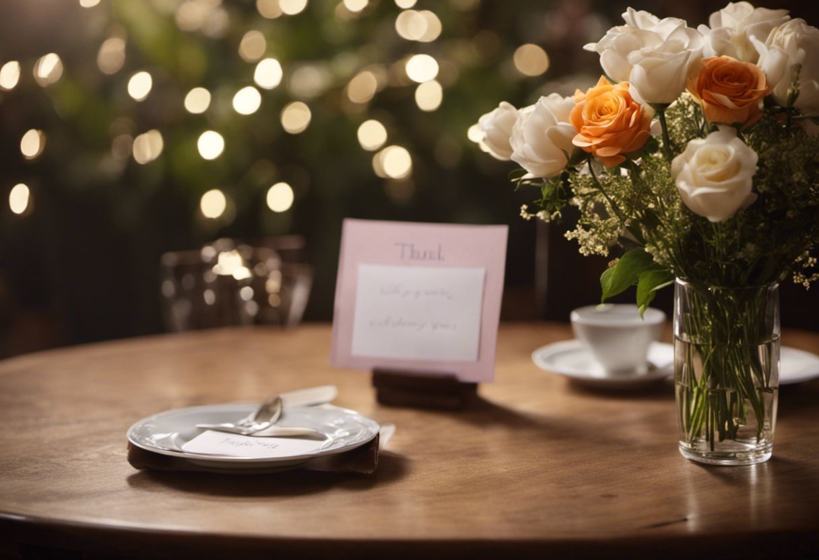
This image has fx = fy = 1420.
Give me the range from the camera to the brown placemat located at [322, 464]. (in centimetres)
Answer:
The camera is 122.4 cm from the brown placemat located at [322, 464].
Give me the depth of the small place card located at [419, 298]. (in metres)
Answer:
The depth is 1.473 m.
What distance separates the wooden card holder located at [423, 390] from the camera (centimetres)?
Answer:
About 144.5 cm.
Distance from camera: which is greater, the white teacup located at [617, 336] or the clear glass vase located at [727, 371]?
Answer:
Probably the white teacup.
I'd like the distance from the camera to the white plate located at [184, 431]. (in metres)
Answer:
Around 1.298 m.
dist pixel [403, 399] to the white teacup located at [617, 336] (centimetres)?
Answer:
It comes to 23.8 cm.
